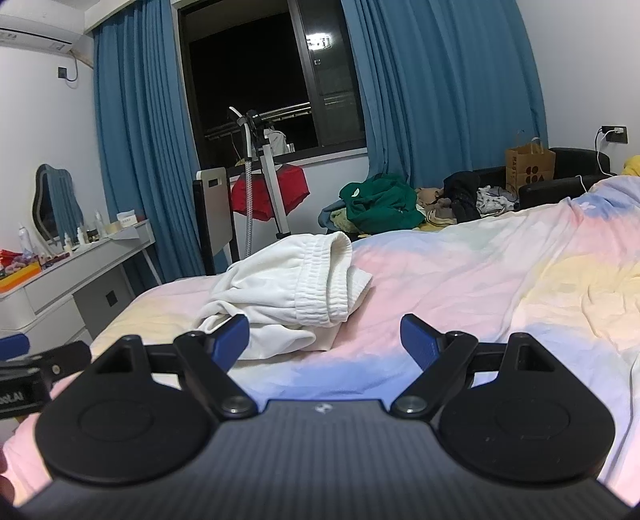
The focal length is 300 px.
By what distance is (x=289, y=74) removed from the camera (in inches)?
71.76

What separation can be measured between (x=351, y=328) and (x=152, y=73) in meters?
2.178

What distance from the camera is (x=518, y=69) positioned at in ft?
4.678

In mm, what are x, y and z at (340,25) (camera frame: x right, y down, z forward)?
(90, -1530, 1614)

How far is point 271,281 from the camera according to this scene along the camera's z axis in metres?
0.417

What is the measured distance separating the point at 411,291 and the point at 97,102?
2.548 m

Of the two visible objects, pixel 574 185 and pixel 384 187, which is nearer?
pixel 574 185

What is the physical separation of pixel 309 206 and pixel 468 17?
170.7 centimetres

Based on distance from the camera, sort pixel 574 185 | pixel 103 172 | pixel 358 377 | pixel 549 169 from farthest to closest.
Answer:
pixel 103 172
pixel 549 169
pixel 574 185
pixel 358 377

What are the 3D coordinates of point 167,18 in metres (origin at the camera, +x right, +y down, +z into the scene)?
(-1.167, -1.696, 1.445)

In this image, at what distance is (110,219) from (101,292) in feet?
1.839

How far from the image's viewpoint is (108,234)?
1.600m

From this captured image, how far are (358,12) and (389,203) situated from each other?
1.239m

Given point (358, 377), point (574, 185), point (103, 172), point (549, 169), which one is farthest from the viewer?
point (103, 172)

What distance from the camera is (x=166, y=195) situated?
1.833 meters

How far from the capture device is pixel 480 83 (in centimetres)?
150.8

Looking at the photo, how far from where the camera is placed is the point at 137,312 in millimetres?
613

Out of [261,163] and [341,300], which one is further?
[261,163]

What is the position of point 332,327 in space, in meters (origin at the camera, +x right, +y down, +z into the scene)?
(0.008, 0.111, 0.425)

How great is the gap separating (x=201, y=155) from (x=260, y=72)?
74.1 centimetres

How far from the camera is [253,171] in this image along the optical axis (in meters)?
1.411

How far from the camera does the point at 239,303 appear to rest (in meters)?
0.414

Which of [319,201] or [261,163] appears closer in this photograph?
[261,163]
